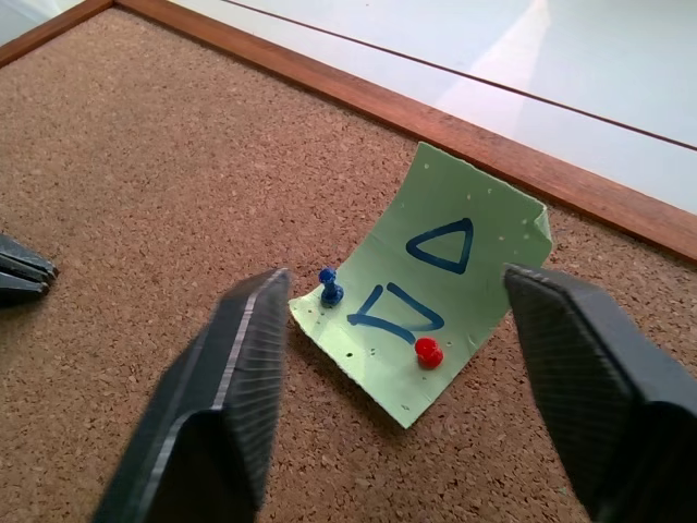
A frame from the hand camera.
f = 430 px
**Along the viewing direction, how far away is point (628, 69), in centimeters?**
18.2 cm

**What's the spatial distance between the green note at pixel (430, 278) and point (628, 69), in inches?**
5.4 in

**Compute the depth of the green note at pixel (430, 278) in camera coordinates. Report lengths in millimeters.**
141 mm

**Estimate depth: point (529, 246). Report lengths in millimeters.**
127 mm

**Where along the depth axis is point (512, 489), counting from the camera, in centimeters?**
10.8 cm

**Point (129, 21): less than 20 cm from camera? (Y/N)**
N

